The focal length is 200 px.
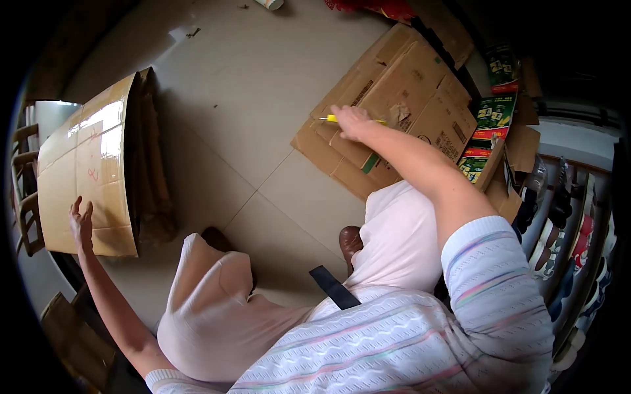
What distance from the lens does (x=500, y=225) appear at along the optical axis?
0.441 ft

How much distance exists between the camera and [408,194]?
12.53 inches

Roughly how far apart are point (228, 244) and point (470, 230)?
1.926 feet

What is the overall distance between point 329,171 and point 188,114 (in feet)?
1.417

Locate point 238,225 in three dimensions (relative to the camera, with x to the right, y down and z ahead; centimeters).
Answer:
(-23.3, 10.3, 55.0)

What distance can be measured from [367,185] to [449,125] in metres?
0.375

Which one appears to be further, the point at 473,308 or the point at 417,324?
the point at 417,324

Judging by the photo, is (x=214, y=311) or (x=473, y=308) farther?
(x=214, y=311)

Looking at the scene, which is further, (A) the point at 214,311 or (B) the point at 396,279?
(B) the point at 396,279

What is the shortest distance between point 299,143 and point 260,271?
1.298 feet

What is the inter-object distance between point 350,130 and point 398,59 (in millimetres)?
333

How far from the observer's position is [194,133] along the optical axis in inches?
17.95

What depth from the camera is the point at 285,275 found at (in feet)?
1.927

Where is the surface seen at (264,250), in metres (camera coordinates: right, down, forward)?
(-0.164, 0.181, 0.572)

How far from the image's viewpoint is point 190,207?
1.627 feet

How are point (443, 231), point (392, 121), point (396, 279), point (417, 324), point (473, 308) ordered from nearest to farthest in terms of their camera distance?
point (473, 308) < point (417, 324) < point (443, 231) < point (396, 279) < point (392, 121)

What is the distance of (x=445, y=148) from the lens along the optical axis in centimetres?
58.7

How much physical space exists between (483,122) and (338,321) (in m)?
0.840

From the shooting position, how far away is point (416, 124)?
1.781 ft

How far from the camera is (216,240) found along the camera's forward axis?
534mm

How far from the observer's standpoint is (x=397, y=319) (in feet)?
0.591

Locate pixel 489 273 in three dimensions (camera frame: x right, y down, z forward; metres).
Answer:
(0.143, 0.071, 0.114)

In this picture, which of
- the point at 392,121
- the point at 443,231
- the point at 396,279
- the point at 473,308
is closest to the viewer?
the point at 473,308
